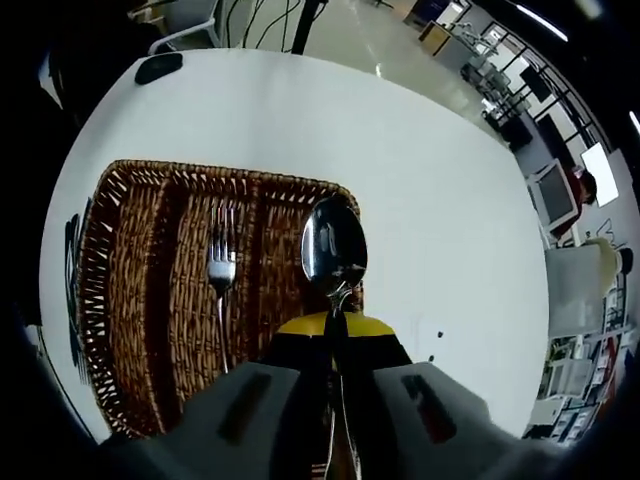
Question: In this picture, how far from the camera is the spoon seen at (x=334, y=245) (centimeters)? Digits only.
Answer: 13.7

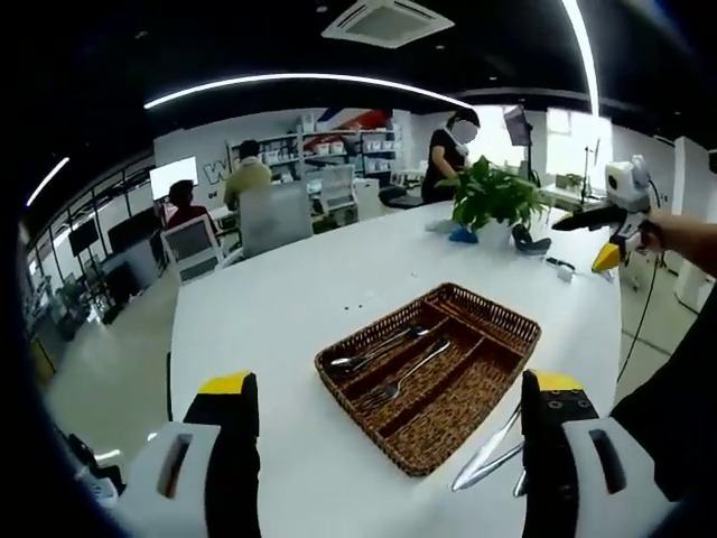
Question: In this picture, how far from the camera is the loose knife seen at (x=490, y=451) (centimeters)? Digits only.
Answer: 23.1

